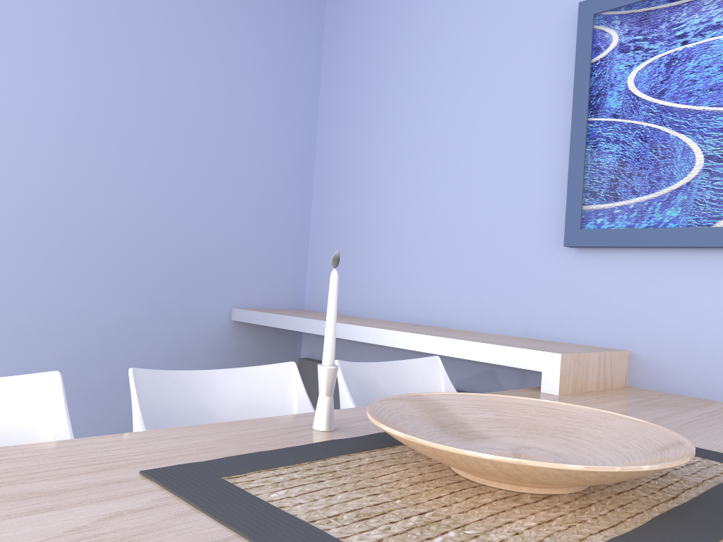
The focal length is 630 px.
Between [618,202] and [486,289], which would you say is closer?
[618,202]

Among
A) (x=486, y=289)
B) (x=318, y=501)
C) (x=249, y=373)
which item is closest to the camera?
(x=318, y=501)

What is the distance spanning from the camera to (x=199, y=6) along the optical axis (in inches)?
118

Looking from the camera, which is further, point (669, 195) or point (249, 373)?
point (669, 195)

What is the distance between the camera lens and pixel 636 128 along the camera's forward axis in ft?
6.95

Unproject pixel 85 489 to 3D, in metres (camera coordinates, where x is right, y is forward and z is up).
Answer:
(-0.35, 0.79, -0.28)

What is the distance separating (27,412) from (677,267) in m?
1.91

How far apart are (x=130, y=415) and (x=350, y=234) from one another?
1361mm

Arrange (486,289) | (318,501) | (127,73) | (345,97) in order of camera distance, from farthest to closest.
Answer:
(345,97)
(127,73)
(486,289)
(318,501)

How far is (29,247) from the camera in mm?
2526

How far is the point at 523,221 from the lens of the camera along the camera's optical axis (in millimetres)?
2496

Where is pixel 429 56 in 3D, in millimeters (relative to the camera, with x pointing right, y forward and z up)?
(318, 2925, 1004)

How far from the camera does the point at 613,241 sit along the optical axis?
2146 mm

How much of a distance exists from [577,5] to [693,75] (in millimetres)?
601

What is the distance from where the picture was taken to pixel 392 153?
306cm

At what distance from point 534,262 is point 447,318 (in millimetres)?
489

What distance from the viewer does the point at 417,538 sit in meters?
0.71

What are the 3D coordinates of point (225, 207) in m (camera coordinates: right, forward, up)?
(-0.68, 3.13, 0.32)

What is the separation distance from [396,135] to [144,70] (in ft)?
3.93

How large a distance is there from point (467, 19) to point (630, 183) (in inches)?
44.7

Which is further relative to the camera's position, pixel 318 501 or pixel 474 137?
pixel 474 137

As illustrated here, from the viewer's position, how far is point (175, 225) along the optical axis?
116 inches

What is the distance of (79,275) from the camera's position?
2.66 metres
